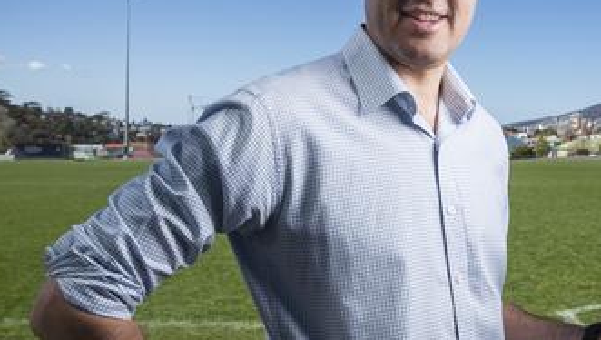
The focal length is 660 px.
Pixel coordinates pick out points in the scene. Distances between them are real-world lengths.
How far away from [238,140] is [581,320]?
198 inches

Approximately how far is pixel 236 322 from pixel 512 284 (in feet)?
9.71

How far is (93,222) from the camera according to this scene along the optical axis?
3.57 ft

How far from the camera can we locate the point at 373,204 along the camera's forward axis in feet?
3.99

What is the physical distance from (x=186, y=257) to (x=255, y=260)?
0.15 meters

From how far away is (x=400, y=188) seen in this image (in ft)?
4.12

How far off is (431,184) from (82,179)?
2748 centimetres

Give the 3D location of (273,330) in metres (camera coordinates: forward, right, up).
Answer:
(1.26, -0.05, -0.31)

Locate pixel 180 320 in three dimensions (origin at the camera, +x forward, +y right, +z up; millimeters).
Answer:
(5562, -989, -1257)

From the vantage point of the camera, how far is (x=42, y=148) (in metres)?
78.4

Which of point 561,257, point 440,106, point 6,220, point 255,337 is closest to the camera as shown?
point 440,106

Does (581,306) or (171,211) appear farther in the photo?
(581,306)

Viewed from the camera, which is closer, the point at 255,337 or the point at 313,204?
the point at 313,204

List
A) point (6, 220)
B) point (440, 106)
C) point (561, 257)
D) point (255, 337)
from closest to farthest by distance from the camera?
point (440, 106) < point (255, 337) < point (561, 257) < point (6, 220)

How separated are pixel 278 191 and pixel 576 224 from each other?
1133 centimetres

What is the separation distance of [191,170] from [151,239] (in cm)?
13

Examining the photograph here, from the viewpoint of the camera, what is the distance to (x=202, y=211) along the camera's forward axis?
1.10 meters

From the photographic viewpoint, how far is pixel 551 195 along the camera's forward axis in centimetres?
1755

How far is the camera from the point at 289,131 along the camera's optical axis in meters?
1.19

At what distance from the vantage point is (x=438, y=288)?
1.26 metres

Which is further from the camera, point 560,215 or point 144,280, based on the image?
point 560,215

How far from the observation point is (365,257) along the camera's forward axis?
47.0 inches

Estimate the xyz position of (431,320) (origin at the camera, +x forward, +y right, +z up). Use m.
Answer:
(1.25, 0.25, -0.29)
